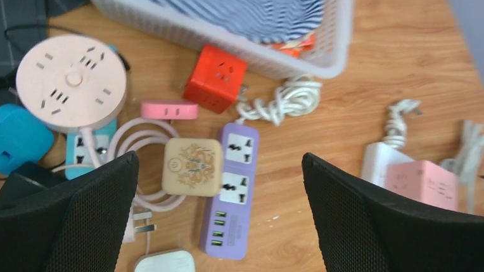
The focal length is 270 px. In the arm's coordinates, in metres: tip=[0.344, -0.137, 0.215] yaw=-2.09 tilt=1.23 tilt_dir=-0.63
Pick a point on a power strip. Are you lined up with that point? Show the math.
Power strip: pixel (227, 208)
Spot straight below the gripper: (179, 183)
Gap right in the image ~ 0.066 m
Gap up in the image ~ -0.020 m
Image right, in the arm's axes = (cos(yaw), sin(yaw)) = (cos(-2.09), sin(-2.09)) = (-0.496, -0.868)
Image up, in the arm's axes = (-sin(yaw), cos(yaw)) = (0.868, -0.496)
Move = gap right * image right + gap up * image up = 0.066 * (-0.496, -0.868) + (-0.020) * (0.868, -0.496) = (-0.050, -0.047) m
Goal = tip + move = (0.344, -0.137) + (-0.050, -0.047) = (0.294, -0.184) m
Length of the move = sqrt((-0.050)**2 + (-0.047)**2) = 0.069 m
Lined up (within 0.02 m)? 0.069 >= 0.02, so no
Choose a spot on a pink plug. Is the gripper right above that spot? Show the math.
Pink plug: pixel (158, 110)
Spot straight below the gripper: (179, 183)
Gap right in the image ~ -0.025 m
Gap up in the image ~ 0.080 m
Image right, in the arm's axes = (cos(yaw), sin(yaw)) = (cos(-2.09), sin(-2.09)) = (-0.496, -0.868)
Image up, in the arm's axes = (-sin(yaw), cos(yaw)) = (0.868, -0.496)
Move = gap right * image right + gap up * image up = -0.025 * (-0.496, -0.868) + 0.080 * (0.868, -0.496) = (0.082, -0.018) m
Goal = tip + move = (0.344, -0.137) + (0.082, -0.018) = (0.426, -0.155) m
Length of the move = sqrt(0.082**2 + (-0.018)**2) = 0.084 m
Lined up (within 0.02 m)? 0.084 >= 0.02, so no
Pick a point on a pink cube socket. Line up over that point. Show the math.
Pink cube socket: pixel (417, 179)
Spot straight below the gripper: (179, 183)
Gap right in the image ~ 0.312 m
Gap up in the image ~ 0.020 m
Image right, in the arm's axes = (cos(yaw), sin(yaw)) = (cos(-2.09), sin(-2.09)) = (-0.496, -0.868)
Image up, in the arm's axes = (-sin(yaw), cos(yaw)) = (0.868, -0.496)
Move = gap right * image right + gap up * image up = 0.312 * (-0.496, -0.868) + 0.020 * (0.868, -0.496) = (-0.137, -0.281) m
Goal = tip + move = (0.344, -0.137) + (-0.137, -0.281) = (0.207, -0.418) m
Length of the move = sqrt((-0.137)**2 + (-0.281)**2) = 0.313 m
Lined up before moving (within 0.02 m)? 0.313 >= 0.02, so no
